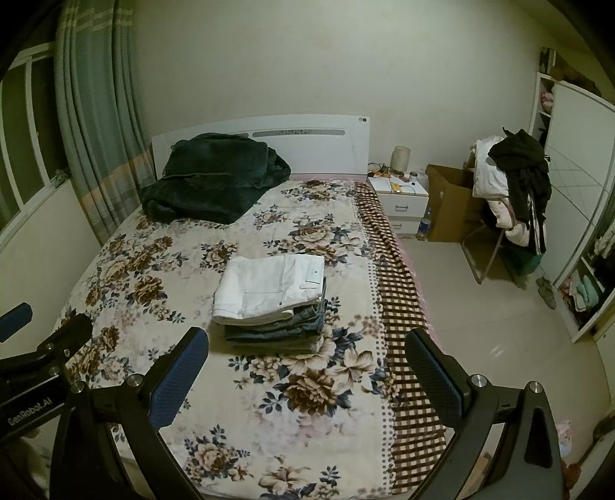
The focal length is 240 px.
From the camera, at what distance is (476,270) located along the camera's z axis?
162.5 centimetres

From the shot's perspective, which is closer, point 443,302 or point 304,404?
point 304,404

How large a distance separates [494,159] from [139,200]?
2.715 metres

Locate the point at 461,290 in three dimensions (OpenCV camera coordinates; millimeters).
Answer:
(1188, 233, 1517)

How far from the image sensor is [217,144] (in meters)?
1.482

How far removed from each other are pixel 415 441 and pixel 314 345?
0.472 meters

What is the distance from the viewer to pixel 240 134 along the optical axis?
167.7cm

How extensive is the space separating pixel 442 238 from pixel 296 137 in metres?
1.534

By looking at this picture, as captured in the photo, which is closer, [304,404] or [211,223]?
[304,404]

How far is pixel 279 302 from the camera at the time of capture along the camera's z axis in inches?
25.65

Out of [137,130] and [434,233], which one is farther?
[434,233]

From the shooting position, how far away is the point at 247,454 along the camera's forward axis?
0.503 m

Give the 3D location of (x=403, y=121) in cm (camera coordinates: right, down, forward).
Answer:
(79.9, -113.5, 157.8)

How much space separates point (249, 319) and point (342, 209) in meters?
0.945

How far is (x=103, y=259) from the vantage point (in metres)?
1.121

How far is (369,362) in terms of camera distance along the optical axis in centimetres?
70.8

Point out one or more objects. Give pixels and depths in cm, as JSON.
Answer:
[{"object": "white nightstand", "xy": [402, 198], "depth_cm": 169.4}, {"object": "cardboard box", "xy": [452, 200], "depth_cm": 162.8}]

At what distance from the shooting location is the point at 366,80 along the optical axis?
1372 millimetres
